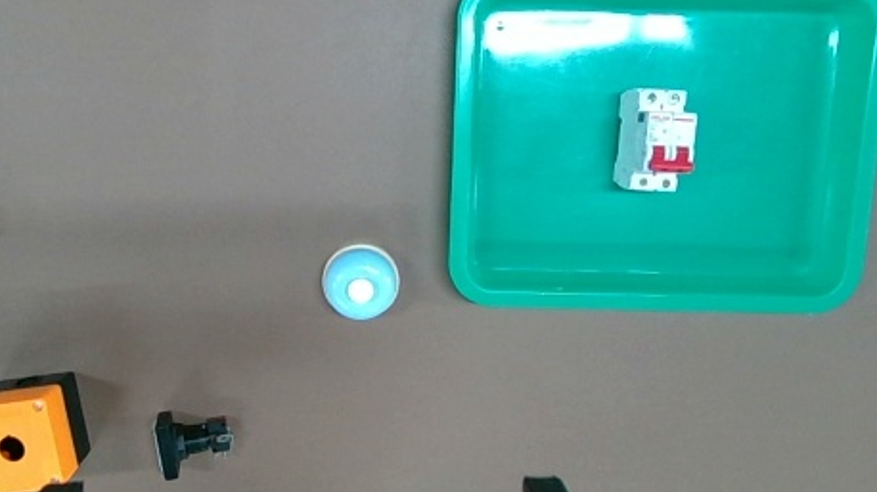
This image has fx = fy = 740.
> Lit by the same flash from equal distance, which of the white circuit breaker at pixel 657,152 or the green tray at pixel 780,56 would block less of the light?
the white circuit breaker
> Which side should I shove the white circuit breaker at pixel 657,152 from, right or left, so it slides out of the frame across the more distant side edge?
right
